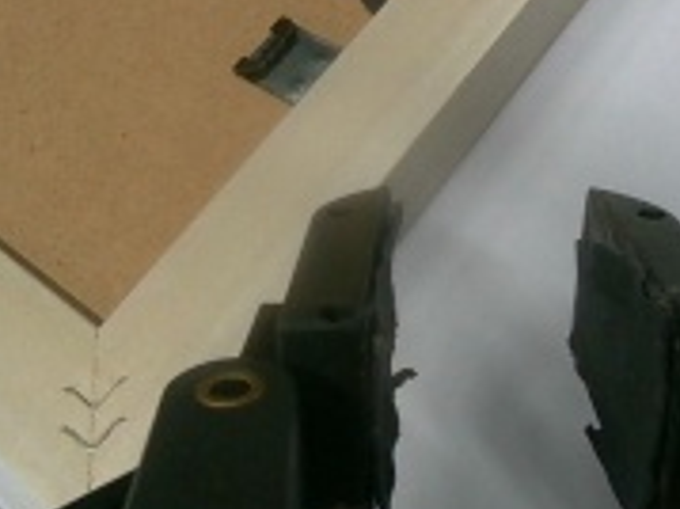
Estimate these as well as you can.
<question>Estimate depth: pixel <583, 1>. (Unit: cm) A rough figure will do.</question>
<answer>Looks like 16 cm.</answer>
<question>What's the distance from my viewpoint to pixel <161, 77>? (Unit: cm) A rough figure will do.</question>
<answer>Maybe 16 cm.</answer>
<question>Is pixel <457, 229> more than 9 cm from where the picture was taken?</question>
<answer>Yep.</answer>
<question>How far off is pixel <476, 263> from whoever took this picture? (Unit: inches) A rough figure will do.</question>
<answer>About 5 in.</answer>
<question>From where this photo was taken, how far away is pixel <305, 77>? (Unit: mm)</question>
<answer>148 mm from the camera.</answer>
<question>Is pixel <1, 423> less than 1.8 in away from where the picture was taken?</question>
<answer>Nope.</answer>
